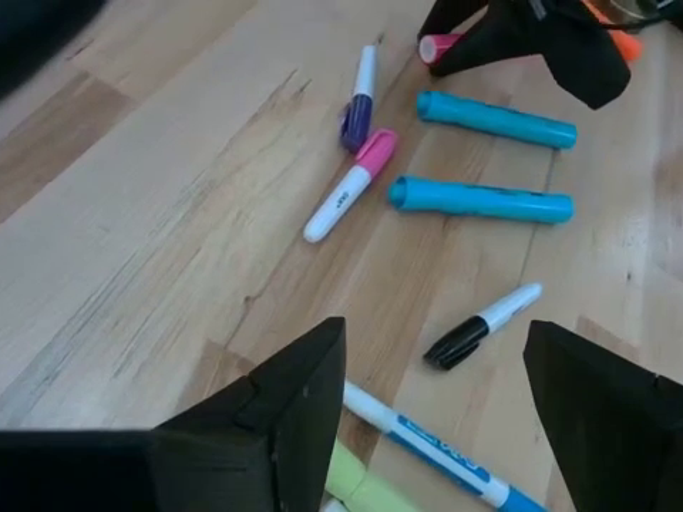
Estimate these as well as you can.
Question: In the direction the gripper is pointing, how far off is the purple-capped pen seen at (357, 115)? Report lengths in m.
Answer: 0.18

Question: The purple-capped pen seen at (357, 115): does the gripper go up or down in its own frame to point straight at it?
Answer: up

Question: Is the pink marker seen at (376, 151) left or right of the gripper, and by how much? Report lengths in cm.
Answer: left 2

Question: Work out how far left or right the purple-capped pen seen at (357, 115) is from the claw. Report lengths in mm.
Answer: left 33

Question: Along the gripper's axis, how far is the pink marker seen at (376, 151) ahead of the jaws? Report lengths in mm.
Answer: 163

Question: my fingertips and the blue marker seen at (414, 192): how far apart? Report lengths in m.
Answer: 0.15

